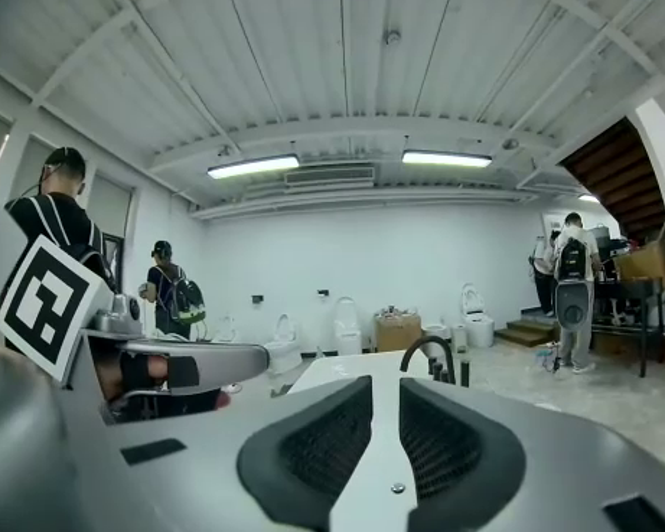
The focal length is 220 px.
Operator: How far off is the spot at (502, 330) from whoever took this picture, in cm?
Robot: The depth of the spot at (502, 330) is 362.1 centimetres.
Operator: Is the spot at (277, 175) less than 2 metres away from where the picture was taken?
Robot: Nope.
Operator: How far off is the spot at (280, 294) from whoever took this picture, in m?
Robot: Along the camera's viewing axis, the spot at (280, 294) is 4.560 metres out.
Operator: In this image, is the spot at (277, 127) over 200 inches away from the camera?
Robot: Nope.
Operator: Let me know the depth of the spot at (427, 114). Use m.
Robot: The spot at (427, 114) has a depth from the camera of 2.451 metres.
